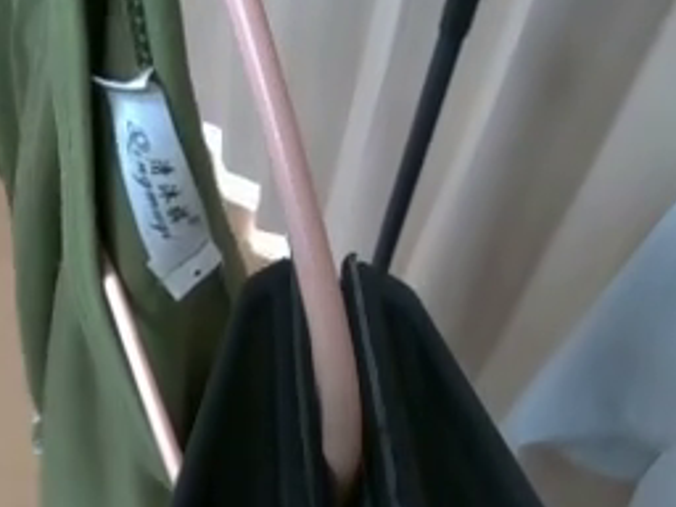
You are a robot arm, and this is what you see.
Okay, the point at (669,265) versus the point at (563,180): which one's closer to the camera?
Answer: The point at (669,265).
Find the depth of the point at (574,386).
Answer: 892 mm.
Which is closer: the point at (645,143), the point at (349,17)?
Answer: The point at (645,143).
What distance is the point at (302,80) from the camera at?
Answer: 1160 mm.
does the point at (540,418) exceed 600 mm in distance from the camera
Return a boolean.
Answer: True
